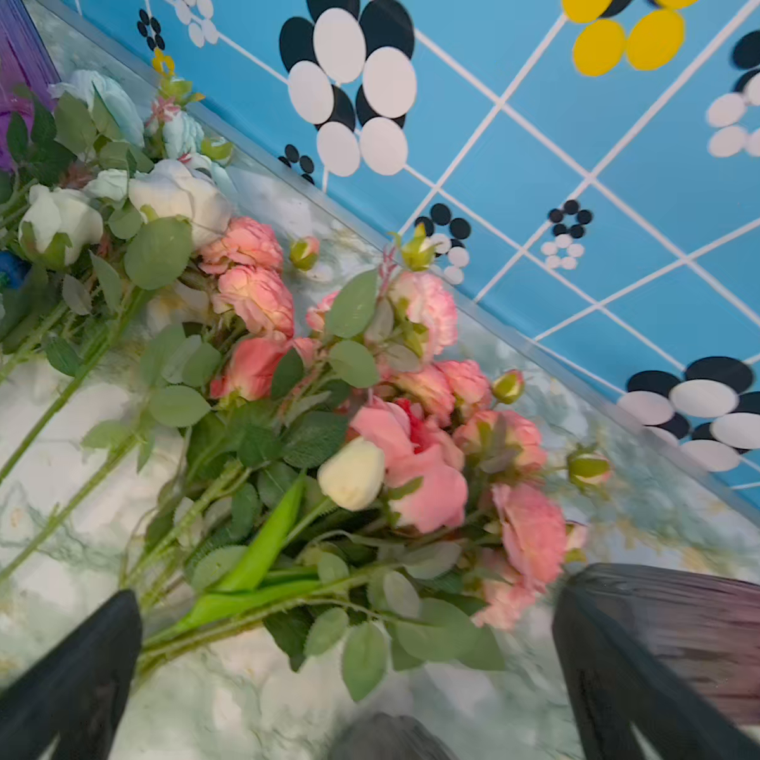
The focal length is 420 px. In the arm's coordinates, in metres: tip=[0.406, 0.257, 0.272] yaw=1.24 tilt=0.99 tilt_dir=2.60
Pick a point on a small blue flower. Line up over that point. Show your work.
Small blue flower: at (2, 265)
Spot straight below the gripper: (237, 615)
Error right in the image ≈ -0.209 m
Error up in the image ≈ 0.223 m
Image right, in the arm's axes = (cos(yaw), sin(yaw)) = (cos(1.24), sin(1.24)) = (0.325, 0.946)
Image up, in the arm's axes = (-sin(yaw), cos(yaw)) = (-0.946, 0.325)
Move = error right × image right + error up × image up = -0.209 × (0.325, 0.946) + 0.223 × (-0.946, 0.325) = (-0.279, -0.125) m
Target = tip + move = (0.406, 0.257) + (-0.279, -0.125) = (0.127, 0.132) m
Length of the move = √((-0.279)² + (-0.125)²) = 0.306 m
Lined up to begin with (within 0.02 m)? 0.306 ≥ 0.02, so no
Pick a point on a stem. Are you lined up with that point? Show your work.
Stem: at (14, 209)
Spot straight below the gripper: (237, 615)
Error right in the image ≈ -0.215 m
Error up in the image ≈ 0.273 m
Image right, in the arm's axes = (cos(yaw), sin(yaw)) = (cos(1.24), sin(1.24)) = (0.325, 0.946)
Image up, in the arm's axes = (-sin(yaw), cos(yaw)) = (-0.946, 0.325)
Move = error right × image right + error up × image up = -0.215 × (0.325, 0.946) + 0.273 × (-0.946, 0.325) = (-0.328, -0.115) m
Target = tip + move = (0.406, 0.257) + (-0.328, -0.115) = (0.078, 0.142) m
Length of the move = √((-0.328)² + (-0.115)²) = 0.348 m
Lined up (within 0.02 m)? 0.348 ≥ 0.02, so no
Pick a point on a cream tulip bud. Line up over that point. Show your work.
Cream tulip bud: at (352, 473)
Spot straight below the gripper: (237, 615)
Error right in the image ≈ 0.058 m
Error up in the image ≈ 0.076 m
Image right, in the arm's axes = (cos(yaw), sin(yaw)) = (cos(1.24), sin(1.24)) = (0.325, 0.946)
Image up, in the arm's axes = (-sin(yaw), cos(yaw)) = (-0.946, 0.325)
Move = error right × image right + error up × image up = 0.058 × (0.325, 0.946) + 0.076 × (-0.946, 0.325) = (-0.053, 0.080) m
Target = tip + move = (0.406, 0.257) + (-0.053, 0.080) = (0.353, 0.337) m
Length of the move = √((-0.053)² + 0.080²) = 0.096 m
Lined up to begin with (within 0.02 m)? 0.096 ≥ 0.02, so no
